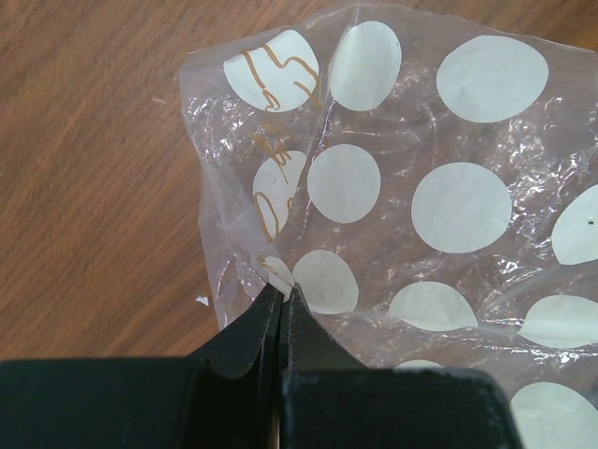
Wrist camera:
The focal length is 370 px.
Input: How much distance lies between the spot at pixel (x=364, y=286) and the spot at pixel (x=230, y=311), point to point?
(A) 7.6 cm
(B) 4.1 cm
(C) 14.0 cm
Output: (A)
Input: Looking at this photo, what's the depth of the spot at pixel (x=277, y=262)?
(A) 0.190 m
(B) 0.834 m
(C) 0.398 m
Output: (A)
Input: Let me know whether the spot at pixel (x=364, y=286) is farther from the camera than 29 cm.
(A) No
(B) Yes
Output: (A)
